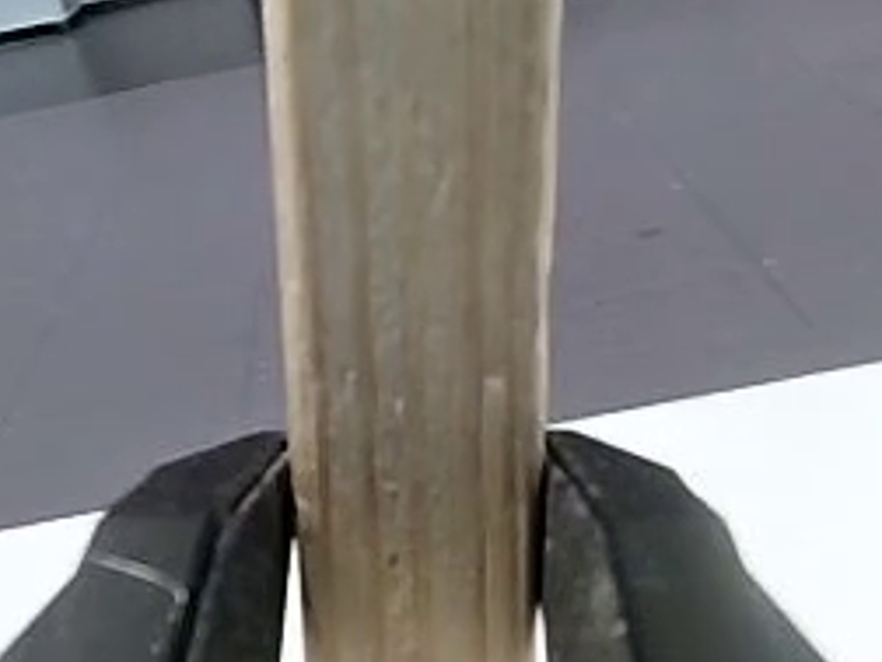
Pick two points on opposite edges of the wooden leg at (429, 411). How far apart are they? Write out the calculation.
Actual size ≈ 2.2 cm
Opposite edges: (292, 411), (544, 411)
Size in pixels = 544 - 292 = 252 px
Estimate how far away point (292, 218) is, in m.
0.087
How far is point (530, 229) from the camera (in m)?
0.087
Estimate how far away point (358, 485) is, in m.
0.093
